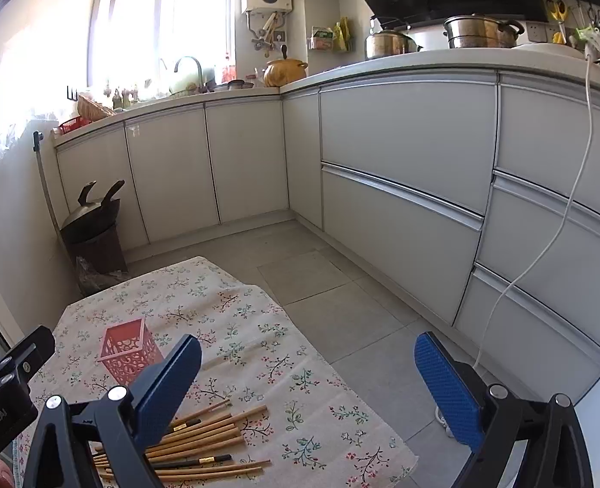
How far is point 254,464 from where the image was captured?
22.6cm

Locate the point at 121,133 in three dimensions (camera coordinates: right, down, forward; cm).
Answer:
(-83.1, -53.0, 95.5)

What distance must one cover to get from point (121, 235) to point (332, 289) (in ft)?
3.518

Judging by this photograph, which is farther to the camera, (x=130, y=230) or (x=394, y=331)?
(x=130, y=230)

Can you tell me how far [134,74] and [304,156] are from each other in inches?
53.39

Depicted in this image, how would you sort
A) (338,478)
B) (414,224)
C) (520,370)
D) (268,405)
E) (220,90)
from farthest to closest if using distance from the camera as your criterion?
1. (220,90)
2. (414,224)
3. (520,370)
4. (268,405)
5. (338,478)

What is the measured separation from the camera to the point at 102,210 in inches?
32.05

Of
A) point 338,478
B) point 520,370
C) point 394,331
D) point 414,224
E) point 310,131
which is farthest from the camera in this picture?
point 310,131

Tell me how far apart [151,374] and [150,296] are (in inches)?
21.49

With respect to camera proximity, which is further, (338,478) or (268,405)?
(268,405)

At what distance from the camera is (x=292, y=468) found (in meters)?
0.223

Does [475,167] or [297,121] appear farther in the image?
[297,121]

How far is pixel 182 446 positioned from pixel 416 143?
2.517ft

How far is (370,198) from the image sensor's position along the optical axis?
835mm

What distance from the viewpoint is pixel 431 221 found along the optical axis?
2.041 ft

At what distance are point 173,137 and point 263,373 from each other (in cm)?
114.9

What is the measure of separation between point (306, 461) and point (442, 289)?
1.862 ft

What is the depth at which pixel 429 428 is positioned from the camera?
17.48 inches

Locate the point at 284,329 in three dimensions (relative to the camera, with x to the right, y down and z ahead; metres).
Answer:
(-0.028, 0.144, 0.435)

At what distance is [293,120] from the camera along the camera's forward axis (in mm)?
1186

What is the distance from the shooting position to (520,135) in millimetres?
338

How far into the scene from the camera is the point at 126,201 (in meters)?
1.091

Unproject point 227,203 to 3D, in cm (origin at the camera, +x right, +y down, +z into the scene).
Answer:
(-38.2, -21.6, 135.0)
